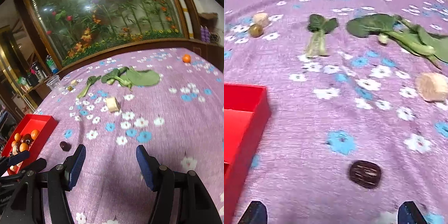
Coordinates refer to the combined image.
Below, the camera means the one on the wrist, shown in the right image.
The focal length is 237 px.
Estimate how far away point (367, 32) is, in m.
0.350
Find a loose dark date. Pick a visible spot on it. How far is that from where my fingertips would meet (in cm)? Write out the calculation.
Where the fingertips would meet: pixel (332, 204), depth ≈ 13.1 cm
Loose dark date: pixel (365, 174), depth ≈ 17.4 cm
Forward = object depth - fingertip depth = 17.4 - 13.1 = 4.3 cm
Right of the fingertips ≈ 2.4 cm
Down from the fingertips ≈ -1.1 cm
Distance = √(forward² + right² + down²) = √(4.3² + 2.4² + (-1.1)²) = 5.0 cm
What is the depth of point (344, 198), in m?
0.177
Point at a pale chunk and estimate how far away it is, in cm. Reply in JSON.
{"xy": [433, 86], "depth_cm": 23.5}
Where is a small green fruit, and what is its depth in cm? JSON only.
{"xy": [256, 29], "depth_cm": 34.5}
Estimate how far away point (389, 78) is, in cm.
27.2
